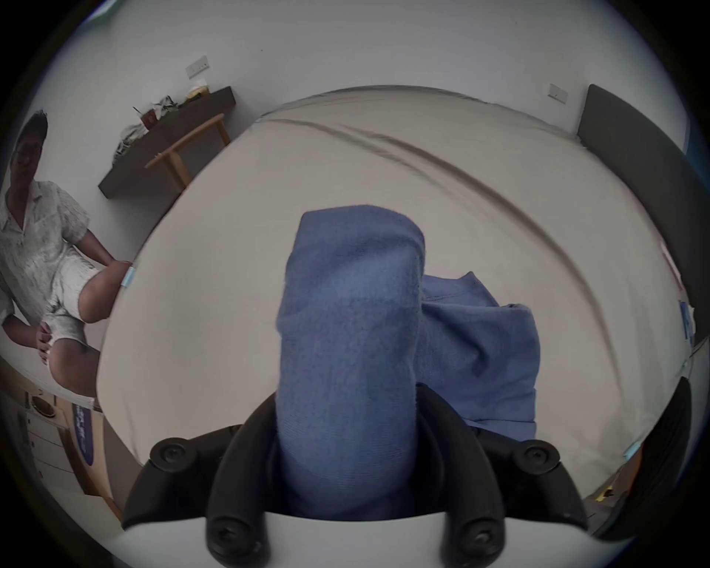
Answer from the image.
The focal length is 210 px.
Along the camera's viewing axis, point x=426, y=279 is 7.8 in out.
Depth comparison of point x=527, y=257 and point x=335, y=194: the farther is point x=335, y=194.
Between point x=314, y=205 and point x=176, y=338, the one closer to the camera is point x=176, y=338.
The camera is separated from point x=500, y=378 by 5.5 in.
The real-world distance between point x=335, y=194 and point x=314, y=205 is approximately 1.4 in.
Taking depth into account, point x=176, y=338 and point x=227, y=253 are 5.4 in apart.
